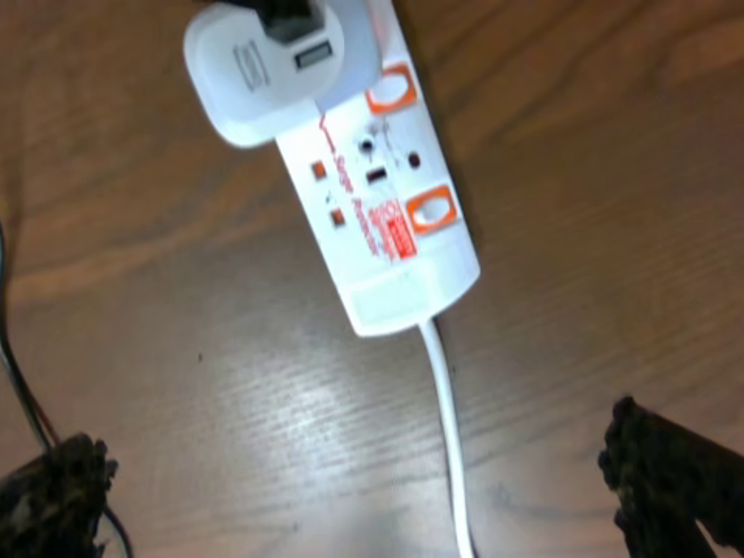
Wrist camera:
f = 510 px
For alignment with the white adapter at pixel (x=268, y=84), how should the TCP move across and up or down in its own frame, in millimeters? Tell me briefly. Shift 24 mm left and 59 mm up.
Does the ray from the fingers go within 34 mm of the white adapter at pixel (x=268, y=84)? no
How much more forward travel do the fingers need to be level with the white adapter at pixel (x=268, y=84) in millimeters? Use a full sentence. To be level with the white adapter at pixel (x=268, y=84), the gripper must still advance 117 mm.
